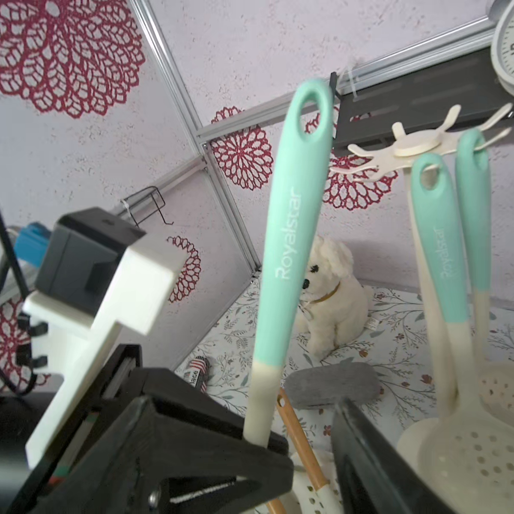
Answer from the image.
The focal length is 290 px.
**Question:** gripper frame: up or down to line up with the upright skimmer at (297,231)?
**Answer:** up

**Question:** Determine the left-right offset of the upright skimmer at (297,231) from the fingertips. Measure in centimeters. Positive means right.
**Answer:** +1.8

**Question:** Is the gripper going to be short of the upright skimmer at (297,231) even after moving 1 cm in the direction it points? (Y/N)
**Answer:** Y

